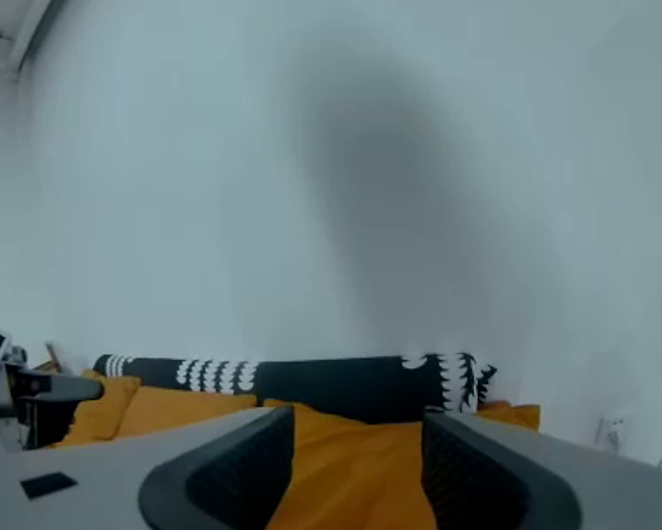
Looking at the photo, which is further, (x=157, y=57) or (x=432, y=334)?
(x=157, y=57)

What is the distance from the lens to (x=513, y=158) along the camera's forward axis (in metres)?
0.328

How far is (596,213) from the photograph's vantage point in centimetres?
29.1

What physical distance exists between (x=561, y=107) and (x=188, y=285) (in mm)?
842

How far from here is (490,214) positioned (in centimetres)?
36.0

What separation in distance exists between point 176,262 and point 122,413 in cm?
55.7

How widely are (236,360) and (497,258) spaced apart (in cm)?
62.6

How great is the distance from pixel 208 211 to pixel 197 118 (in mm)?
213

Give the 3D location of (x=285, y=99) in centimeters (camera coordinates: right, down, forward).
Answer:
(-8.7, -30.4, 44.2)

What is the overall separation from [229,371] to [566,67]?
907 mm

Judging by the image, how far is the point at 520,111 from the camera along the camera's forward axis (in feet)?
1.009

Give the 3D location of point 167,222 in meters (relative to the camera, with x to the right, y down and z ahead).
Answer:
(-0.418, -0.111, 0.625)

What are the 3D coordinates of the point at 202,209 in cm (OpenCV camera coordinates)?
(-29.0, -12.5, 56.9)

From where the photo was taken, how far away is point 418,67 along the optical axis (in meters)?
0.349

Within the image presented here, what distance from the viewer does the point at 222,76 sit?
1.579ft

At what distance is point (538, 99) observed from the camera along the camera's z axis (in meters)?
0.292

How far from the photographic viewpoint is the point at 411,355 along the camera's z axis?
45.9 cm

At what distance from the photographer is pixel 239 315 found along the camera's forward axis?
596mm

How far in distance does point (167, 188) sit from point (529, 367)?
2.863 ft

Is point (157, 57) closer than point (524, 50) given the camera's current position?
No

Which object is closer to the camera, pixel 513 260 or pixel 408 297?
pixel 513 260
